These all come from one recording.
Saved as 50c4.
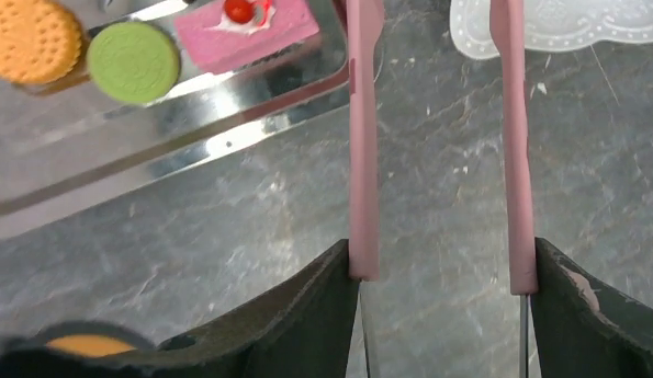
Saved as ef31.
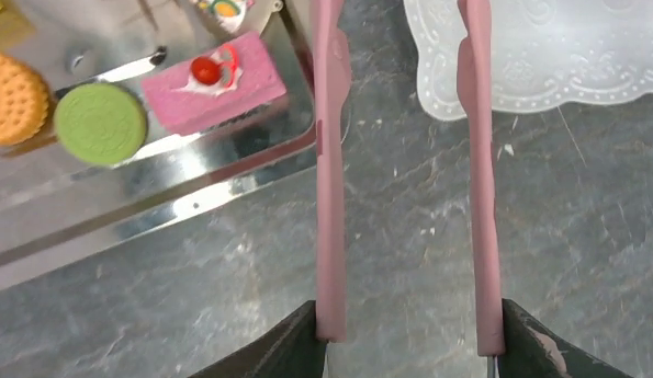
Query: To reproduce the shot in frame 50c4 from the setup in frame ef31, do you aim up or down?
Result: down
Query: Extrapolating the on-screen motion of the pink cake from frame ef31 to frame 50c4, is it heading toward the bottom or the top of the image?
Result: the top
